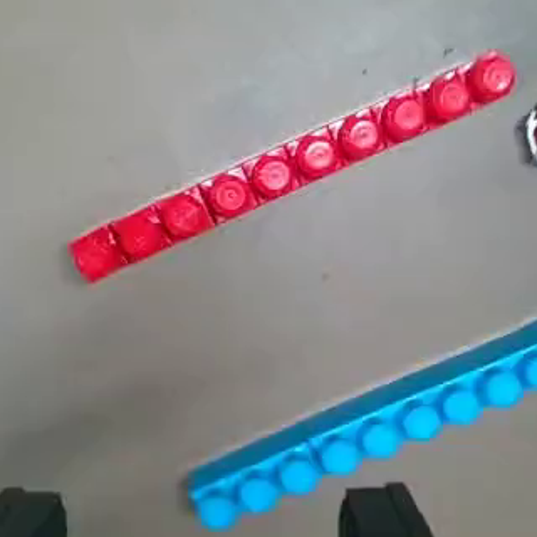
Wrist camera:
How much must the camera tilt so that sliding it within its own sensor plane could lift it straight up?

80 degrees

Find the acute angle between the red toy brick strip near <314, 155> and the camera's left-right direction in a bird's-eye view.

23 degrees

